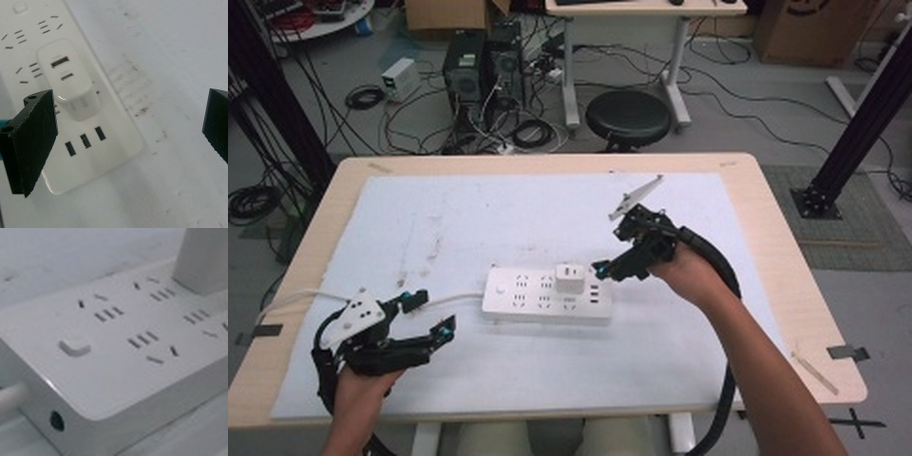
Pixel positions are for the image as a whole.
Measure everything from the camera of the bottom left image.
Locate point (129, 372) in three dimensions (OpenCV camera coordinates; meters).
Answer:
(0.006, 0.014, 0.219)

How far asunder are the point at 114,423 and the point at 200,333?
0.082m

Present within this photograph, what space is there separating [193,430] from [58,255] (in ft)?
0.604

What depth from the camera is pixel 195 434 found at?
237 mm

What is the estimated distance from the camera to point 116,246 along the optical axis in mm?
396

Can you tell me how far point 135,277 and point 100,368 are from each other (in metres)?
0.092

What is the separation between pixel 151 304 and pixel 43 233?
6.37 inches

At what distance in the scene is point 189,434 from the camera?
23.6cm

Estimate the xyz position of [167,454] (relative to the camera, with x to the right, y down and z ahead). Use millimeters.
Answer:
(24, 52, 223)

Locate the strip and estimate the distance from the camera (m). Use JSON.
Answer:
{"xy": [149, 361], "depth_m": 0.228}

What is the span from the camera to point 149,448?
22.4cm

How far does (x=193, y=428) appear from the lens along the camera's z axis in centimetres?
24.1

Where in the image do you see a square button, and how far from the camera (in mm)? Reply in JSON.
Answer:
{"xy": [74, 346], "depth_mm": 222}

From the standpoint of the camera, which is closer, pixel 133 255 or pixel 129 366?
pixel 129 366

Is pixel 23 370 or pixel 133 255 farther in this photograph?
pixel 133 255

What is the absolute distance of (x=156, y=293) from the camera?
0.282 m

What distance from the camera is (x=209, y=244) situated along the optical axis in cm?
27.4

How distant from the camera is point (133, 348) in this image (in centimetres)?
23.4
